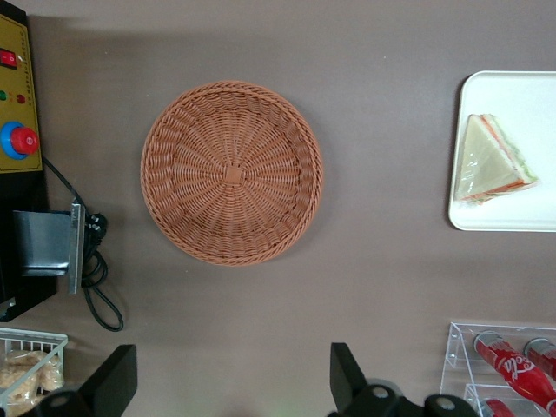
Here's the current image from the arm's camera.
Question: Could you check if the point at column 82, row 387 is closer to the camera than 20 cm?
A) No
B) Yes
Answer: B

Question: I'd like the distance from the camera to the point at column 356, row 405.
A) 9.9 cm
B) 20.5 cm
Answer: A

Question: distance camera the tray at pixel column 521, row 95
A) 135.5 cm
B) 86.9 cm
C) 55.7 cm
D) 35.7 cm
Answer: C

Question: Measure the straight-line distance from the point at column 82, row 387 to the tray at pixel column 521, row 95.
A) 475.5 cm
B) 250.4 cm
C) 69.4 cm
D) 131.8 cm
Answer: C

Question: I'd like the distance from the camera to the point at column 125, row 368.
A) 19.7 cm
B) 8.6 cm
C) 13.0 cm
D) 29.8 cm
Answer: C

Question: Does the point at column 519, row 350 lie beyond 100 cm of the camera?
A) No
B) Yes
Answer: A

